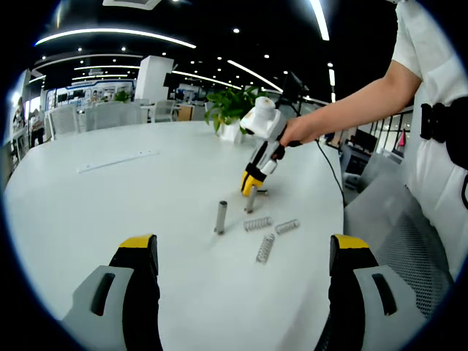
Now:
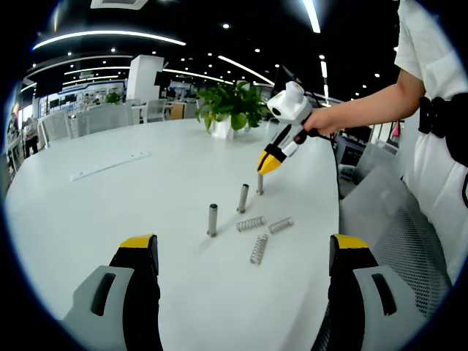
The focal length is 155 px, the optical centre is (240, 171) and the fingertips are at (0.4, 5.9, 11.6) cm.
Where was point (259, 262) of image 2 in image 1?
[266, 260]
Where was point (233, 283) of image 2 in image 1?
[238, 281]
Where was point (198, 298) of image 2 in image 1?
[201, 296]
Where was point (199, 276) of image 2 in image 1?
[204, 273]
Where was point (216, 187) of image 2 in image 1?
[221, 187]
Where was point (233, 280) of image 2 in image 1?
[238, 278]
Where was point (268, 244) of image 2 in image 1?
[274, 244]
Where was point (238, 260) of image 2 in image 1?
[243, 259]
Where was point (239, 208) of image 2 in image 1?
[246, 208]
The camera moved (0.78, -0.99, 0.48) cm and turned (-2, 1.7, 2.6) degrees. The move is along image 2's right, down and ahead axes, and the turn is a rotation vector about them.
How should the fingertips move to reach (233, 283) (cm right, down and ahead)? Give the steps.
Same point in image 1: (238, 281)
Lens distortion: too large to triangulate
Depth: about 15.8 cm
Right of the camera: about -0.8 cm
Down from the camera: about 14.1 cm
Offset = (right, down, depth) - fingertips = (-0.8, 14.1, 15.8) - (0.4, 5.9, 11.6) = (-1.2, 8.2, 4.2) cm
Between the fingers? no
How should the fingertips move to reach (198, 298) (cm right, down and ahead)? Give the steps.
Same point in image 1: (201, 296)
Lens distortion: too large to triangulate
Depth: about 12.9 cm
Right of the camera: about -4.8 cm
Down from the camera: about 14.7 cm
Offset = (right, down, depth) - fingertips = (-4.8, 14.7, 12.9) - (0.4, 5.9, 11.6) = (-5.2, 8.8, 1.3) cm
Between the fingers? no
